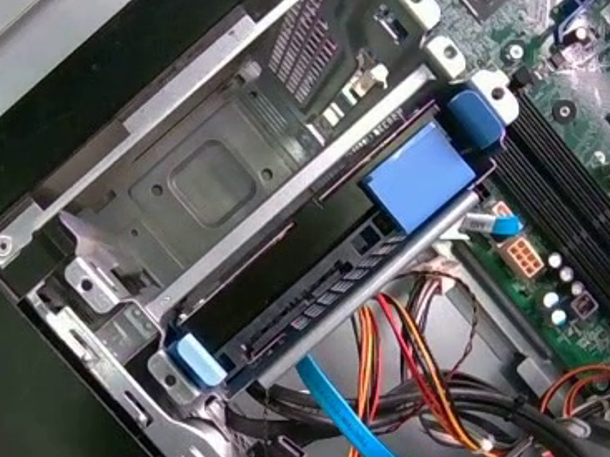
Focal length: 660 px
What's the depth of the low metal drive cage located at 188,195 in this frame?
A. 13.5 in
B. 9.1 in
A
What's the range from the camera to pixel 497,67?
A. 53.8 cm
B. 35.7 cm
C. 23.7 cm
B
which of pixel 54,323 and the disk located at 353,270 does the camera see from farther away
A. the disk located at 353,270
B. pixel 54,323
A
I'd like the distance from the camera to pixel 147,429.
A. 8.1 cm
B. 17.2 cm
B
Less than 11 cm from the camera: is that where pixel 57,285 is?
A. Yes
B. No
B
